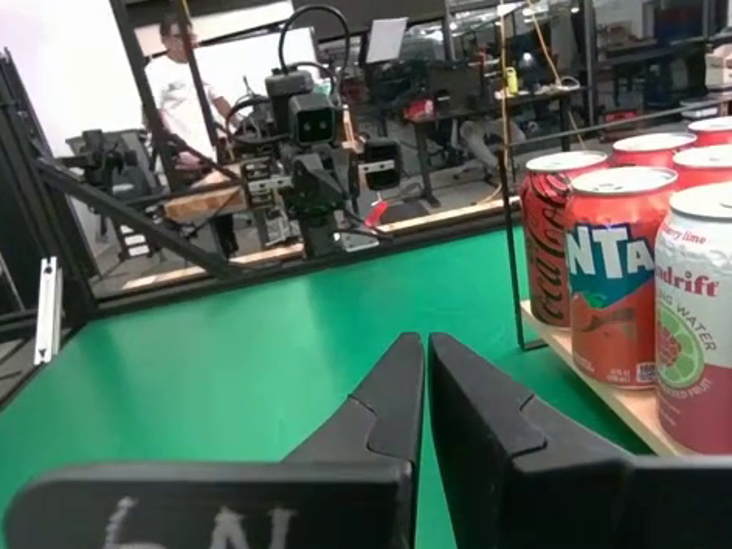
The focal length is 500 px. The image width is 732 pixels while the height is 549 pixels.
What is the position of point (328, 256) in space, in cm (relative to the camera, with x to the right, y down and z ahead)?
(-6.0, -2.9, 81.5)

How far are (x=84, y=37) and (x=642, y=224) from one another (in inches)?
131.89

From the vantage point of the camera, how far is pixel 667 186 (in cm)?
24.8

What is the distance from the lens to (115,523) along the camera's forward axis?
0.037m

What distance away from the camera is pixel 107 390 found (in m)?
0.575

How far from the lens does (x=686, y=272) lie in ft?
0.682

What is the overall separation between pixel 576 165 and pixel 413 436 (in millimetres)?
311

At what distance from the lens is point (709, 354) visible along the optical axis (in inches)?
8.26

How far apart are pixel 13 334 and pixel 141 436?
19.17 inches

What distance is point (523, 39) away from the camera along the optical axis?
3322 mm

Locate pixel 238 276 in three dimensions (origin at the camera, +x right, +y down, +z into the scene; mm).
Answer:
(-206, 4, 823)

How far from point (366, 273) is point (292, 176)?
237 millimetres

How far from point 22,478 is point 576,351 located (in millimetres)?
466

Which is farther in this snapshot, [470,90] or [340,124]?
[470,90]

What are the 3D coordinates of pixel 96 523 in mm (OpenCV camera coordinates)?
(-20, 18, 37)

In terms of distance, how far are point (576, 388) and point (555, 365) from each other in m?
0.039

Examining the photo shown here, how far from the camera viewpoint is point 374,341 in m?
0.549

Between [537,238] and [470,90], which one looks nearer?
[537,238]

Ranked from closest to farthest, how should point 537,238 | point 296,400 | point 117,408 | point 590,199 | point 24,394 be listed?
point 590,199 < point 537,238 < point 296,400 < point 117,408 < point 24,394

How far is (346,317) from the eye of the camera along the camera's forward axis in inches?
24.69

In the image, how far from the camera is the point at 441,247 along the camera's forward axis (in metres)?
0.806

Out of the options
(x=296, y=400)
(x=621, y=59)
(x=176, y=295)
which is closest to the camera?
(x=296, y=400)

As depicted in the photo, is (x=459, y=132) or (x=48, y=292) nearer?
(x=48, y=292)
